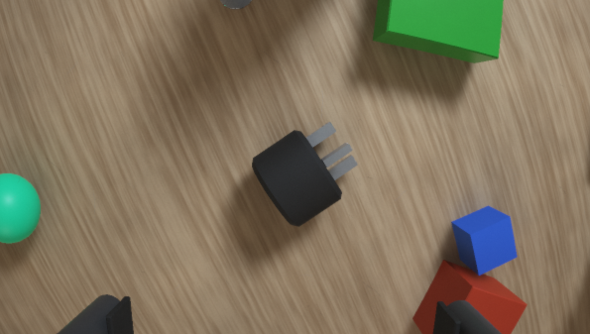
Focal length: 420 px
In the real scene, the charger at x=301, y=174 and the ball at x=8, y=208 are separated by 0.165m, point to point.
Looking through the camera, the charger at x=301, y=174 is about 0.200m away.
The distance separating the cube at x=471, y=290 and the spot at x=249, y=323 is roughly 0.136m.
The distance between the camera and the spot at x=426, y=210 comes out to 0.248m.
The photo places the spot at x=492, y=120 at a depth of 0.243m.
